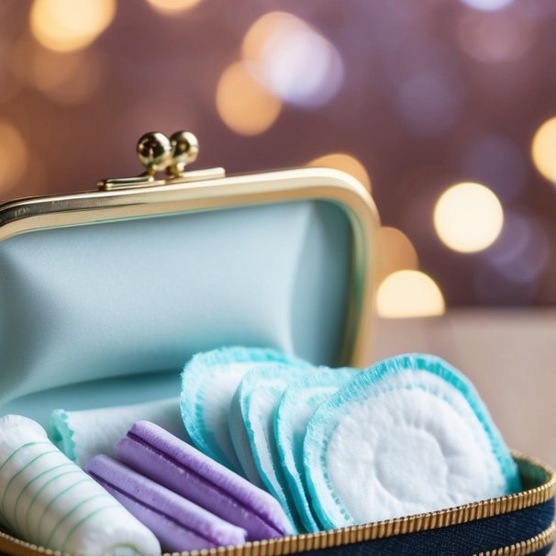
Width of the white cotton pad at (403, 444) please.
A. 2.8 centimetres
B. 5.2 centimetres

B. 5.2 centimetres

dist the white cotton pad at (403, 444) to the gold metal purse frame at (128, 207)?
A. 10.3 centimetres
B. 3.8 centimetres
C. 6.3 centimetres

A. 10.3 centimetres

